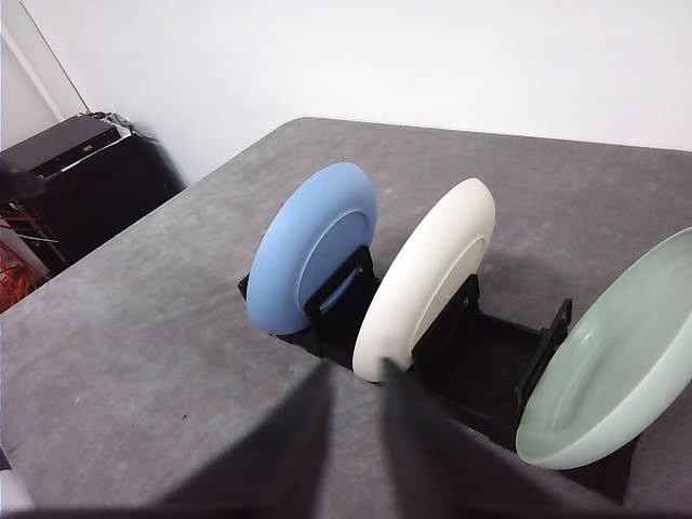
What's the distance from my viewpoint to the spot at x=531, y=406? Give it in m. -> Estimated at 0.404 m.
What's the distance from my viewpoint to the spot at x=410, y=53? Give it in m. -> Estimated at 0.827 m.
What's the distance from my viewpoint to the spot at x=551, y=300? Give it in m. -> Estimated at 0.514 m.
